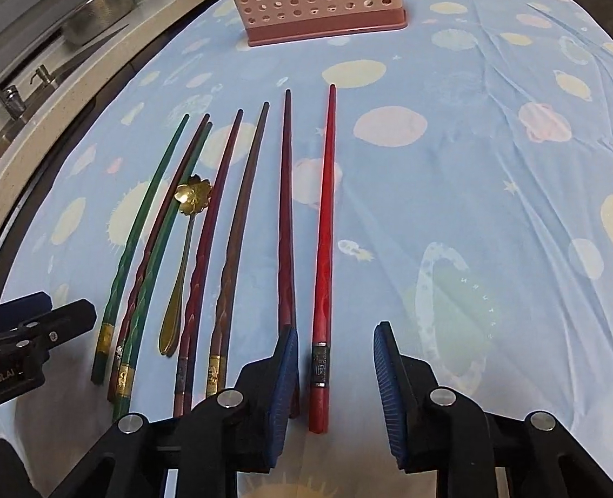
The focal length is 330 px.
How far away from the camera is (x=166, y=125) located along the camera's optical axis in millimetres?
287

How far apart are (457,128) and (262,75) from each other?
0.623 ft

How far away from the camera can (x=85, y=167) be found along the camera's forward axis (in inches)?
12.02

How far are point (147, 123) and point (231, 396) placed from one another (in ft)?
1.035

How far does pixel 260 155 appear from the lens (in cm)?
22.1

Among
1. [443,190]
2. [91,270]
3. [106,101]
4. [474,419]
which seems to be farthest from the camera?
[106,101]

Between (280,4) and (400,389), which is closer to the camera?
(400,389)

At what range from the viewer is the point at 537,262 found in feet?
0.438

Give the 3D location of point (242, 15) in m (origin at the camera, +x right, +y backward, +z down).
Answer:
(-0.078, -0.307, -0.261)

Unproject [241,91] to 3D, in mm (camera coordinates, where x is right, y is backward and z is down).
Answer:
(-61, -278, -143)

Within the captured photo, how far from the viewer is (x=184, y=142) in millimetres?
260

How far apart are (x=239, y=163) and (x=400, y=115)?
11.4cm

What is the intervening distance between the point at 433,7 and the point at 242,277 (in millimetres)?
376

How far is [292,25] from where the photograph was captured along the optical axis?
0.998ft

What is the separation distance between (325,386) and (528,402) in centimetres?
8.8

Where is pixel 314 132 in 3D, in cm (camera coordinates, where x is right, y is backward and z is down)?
(0.4, -22.0, -8.0)

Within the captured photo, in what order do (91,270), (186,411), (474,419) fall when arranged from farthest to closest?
(91,270) → (186,411) → (474,419)

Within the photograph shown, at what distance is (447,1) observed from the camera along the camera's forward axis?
307 mm

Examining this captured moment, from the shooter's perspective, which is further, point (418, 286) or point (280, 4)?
point (280, 4)

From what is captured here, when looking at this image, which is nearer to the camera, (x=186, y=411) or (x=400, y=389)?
(x=400, y=389)

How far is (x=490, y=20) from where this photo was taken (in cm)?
26.3

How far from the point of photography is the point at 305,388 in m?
0.137

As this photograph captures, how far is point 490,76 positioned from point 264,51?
0.236 m
